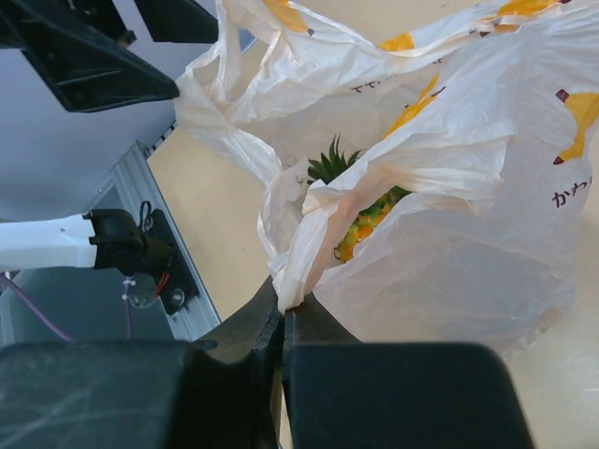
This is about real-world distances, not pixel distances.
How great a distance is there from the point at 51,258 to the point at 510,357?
567 millimetres

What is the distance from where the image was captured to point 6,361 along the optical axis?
0.109 ft

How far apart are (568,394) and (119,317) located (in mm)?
673

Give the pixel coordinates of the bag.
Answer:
[468,215]

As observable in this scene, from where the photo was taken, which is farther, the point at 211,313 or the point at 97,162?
the point at 97,162

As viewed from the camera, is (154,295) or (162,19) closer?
(162,19)

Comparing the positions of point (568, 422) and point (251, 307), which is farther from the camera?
point (568, 422)

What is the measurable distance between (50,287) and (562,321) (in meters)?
0.929

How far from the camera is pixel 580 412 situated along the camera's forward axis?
34.0cm

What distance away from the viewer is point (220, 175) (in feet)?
2.105

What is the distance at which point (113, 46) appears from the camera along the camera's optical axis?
0.239 m

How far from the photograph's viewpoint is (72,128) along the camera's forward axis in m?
0.697

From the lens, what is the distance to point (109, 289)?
709 mm

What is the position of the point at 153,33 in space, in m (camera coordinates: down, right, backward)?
(-0.169, -0.129, -0.320)

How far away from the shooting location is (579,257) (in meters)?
0.368

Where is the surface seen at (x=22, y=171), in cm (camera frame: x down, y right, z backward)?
(-10.8, -54.1, -71.1)

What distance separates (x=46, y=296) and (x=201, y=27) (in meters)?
0.767

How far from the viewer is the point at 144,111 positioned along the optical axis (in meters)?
0.744
